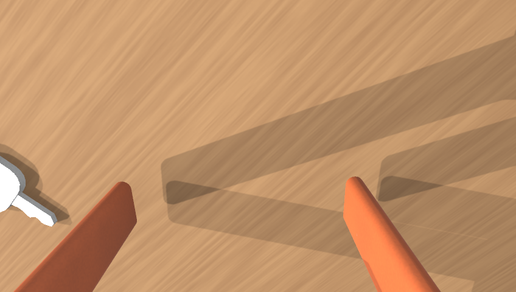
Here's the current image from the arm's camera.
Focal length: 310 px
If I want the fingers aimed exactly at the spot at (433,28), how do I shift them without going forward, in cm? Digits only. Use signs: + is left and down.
[-7.4, -6.9]
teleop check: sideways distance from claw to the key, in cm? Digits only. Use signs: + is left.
9.9
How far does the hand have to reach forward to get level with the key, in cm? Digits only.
0.6
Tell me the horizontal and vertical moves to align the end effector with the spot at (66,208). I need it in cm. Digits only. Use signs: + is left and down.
[8.0, 0.9]
